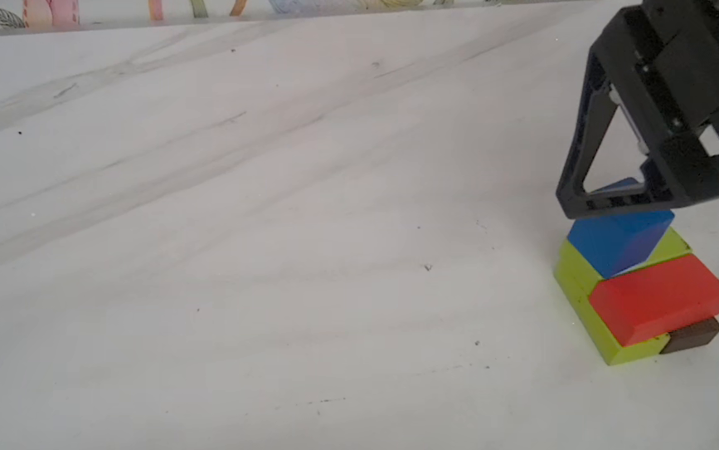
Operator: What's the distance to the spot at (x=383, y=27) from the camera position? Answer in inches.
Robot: 20 inches
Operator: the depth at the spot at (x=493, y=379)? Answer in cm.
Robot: 28 centimeters
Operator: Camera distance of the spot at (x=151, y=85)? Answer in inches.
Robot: 17 inches
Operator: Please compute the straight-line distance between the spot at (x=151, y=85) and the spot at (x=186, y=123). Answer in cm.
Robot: 6 centimeters
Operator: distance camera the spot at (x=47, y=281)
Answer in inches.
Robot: 12 inches
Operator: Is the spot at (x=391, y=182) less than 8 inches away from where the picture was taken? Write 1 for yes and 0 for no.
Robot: 0
